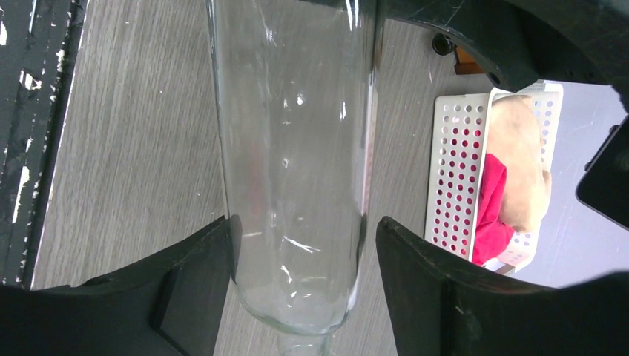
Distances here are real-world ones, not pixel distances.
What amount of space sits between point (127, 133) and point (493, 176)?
1.303 ft

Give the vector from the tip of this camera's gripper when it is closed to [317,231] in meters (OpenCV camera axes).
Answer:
(0.006, 0.001, -0.025)

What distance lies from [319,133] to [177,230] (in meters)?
0.226

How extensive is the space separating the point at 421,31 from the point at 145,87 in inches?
13.13

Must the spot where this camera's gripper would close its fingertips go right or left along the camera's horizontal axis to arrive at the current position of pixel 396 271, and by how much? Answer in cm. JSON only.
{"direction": "right", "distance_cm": 3.3}

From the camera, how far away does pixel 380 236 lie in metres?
0.137

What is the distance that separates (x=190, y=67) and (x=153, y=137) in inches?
2.59

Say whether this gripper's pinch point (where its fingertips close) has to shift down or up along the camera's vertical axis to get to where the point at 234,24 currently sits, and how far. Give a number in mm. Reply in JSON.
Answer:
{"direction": "up", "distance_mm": 65}

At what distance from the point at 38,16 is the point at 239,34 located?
20.5cm

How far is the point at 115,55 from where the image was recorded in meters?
0.237

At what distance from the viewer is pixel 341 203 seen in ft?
0.398

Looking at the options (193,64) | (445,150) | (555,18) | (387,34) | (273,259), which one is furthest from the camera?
(445,150)

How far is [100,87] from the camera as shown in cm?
23.6

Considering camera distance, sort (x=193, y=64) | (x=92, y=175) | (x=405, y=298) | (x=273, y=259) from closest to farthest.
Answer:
(x=405, y=298)
(x=273, y=259)
(x=92, y=175)
(x=193, y=64)

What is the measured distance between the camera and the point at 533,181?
16.57 inches

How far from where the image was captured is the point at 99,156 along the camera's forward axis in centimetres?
24.5

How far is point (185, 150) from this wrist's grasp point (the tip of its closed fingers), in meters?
0.174

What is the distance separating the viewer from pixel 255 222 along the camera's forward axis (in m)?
0.123

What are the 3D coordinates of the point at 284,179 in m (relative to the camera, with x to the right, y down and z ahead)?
(-0.009, -0.001, 0.115)

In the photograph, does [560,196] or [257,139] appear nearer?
[257,139]

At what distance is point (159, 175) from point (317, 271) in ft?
0.652

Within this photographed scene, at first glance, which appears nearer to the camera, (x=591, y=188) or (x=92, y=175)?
(x=591, y=188)

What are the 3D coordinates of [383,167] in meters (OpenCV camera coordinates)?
(0.096, -0.018, 0.420)

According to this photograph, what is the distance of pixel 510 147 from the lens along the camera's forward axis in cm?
41.7

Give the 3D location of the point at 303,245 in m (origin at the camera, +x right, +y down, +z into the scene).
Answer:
(-0.003, 0.025, 0.125)

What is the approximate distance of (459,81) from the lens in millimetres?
469

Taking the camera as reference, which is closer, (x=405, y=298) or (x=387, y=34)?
(x=405, y=298)
